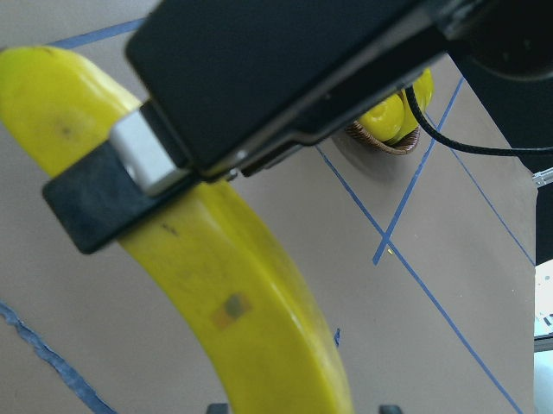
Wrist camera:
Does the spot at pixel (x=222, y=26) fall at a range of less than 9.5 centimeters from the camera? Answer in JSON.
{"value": true}

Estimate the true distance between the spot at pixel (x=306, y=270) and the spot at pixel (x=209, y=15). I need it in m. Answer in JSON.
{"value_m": 0.397}

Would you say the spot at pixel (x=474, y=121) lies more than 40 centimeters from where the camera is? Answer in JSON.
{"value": true}

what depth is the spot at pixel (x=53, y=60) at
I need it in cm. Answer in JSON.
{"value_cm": 11.0}

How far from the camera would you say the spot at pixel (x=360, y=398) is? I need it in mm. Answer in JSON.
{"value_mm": 425}

